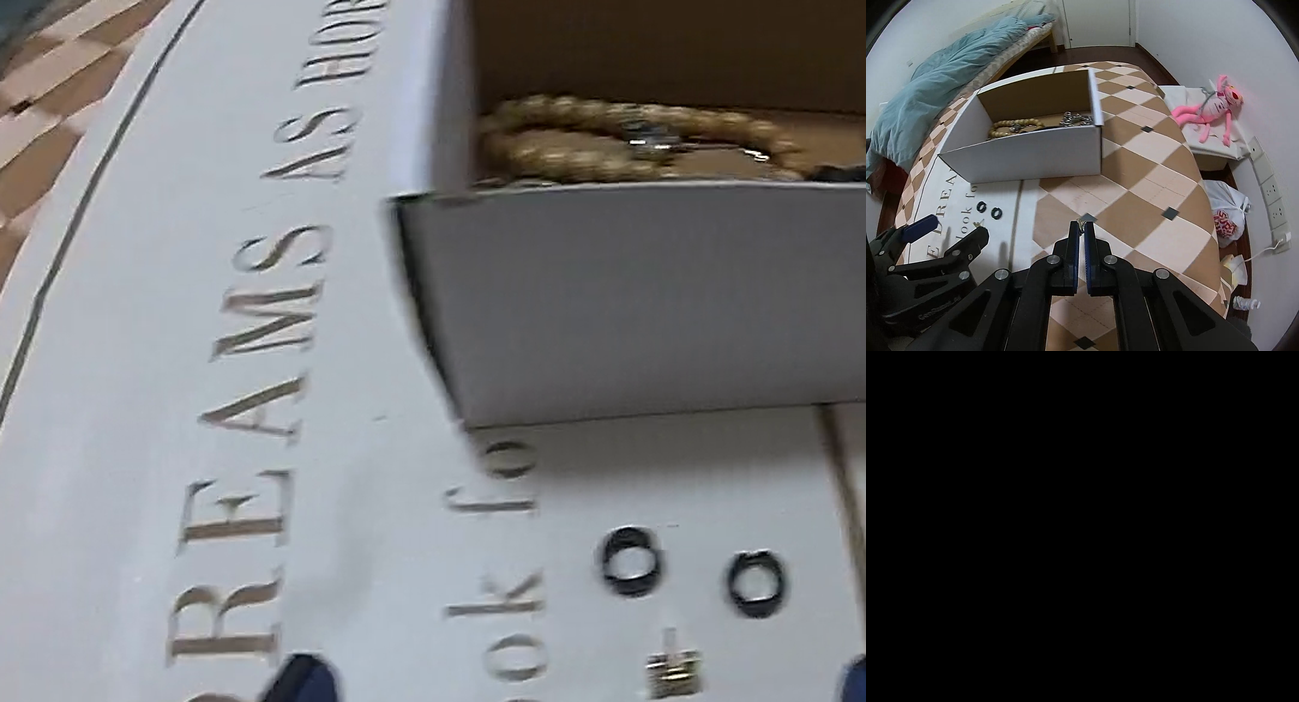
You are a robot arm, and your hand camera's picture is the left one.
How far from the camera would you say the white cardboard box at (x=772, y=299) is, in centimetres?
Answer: 12.4 cm.
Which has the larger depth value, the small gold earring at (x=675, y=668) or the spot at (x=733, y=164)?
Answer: The spot at (x=733, y=164).
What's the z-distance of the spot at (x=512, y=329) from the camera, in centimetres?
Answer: 13.4 cm.
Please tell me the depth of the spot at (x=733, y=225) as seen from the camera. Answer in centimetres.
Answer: 10.8 cm.
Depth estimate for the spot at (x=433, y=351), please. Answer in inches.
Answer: 5.6 in.
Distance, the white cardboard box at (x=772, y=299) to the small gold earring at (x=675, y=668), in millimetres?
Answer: 74 mm.
